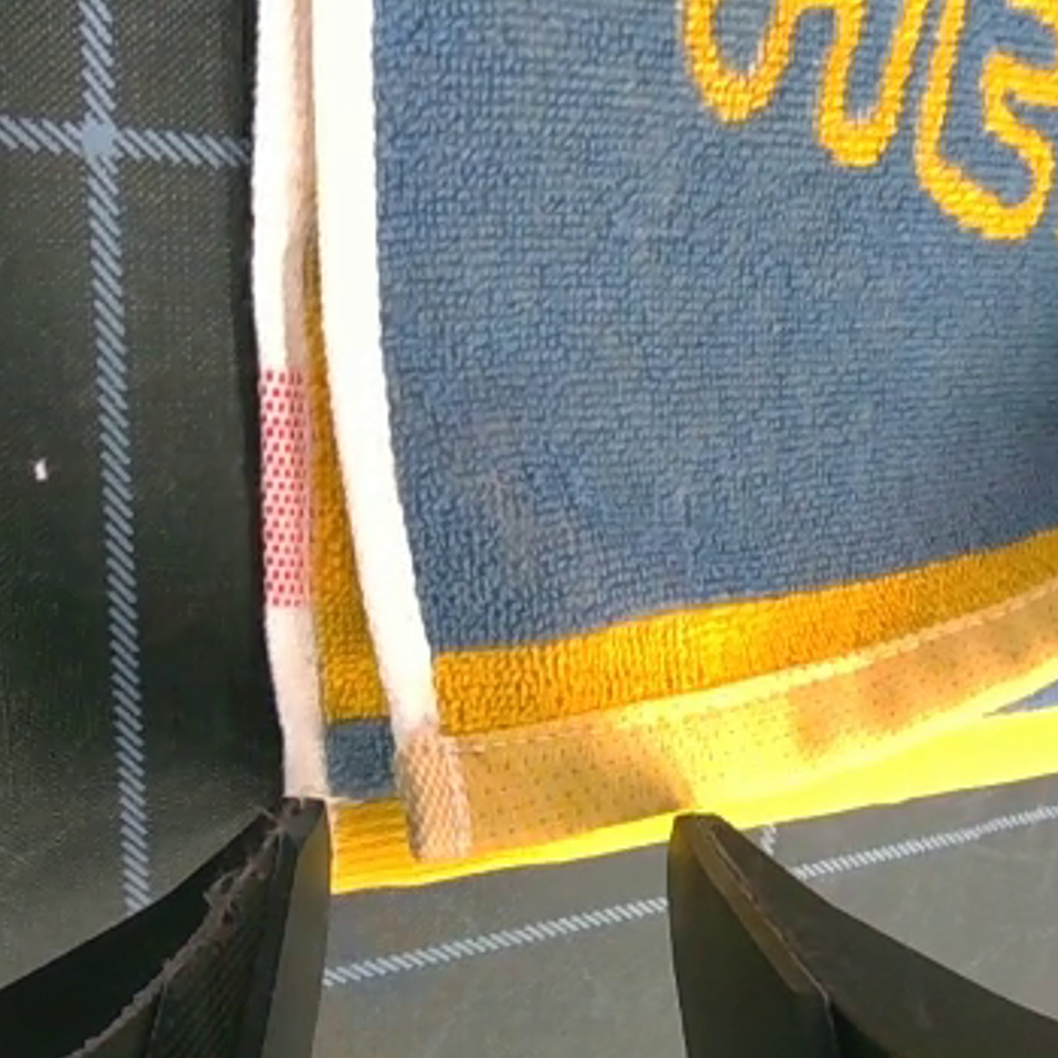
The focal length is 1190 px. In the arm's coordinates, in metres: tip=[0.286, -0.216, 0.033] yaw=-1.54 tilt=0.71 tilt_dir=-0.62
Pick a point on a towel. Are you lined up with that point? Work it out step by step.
Towel: pixel (868, 383)
Where the gripper would land if lowered straight down: (486, 831)
Error right in the image ~ 0.065 m
Error up in the image ~ 0.053 m
Image right, in the arm's axes = (cos(yaw), sin(yaw)) = (cos(-1.54), sin(-1.54)) = (0.031, -1.000)
Image up, in the arm's axes = (-sin(yaw), cos(yaw)) = (1.000, 0.031)
Move = error right * image right + error up * image up = 0.065 * (0.031, -1.000) + 0.053 * (1.000, 0.031) = (0.055, -0.063) m
Target = tip + move = (0.286, -0.216) + (0.055, -0.063) = (0.341, -0.279) m
Length of the move = sqrt(0.055**2 + (-0.063)**2) = 0.084 m
Lined up (within 0.02 m)? 0.084 >= 0.02, so no
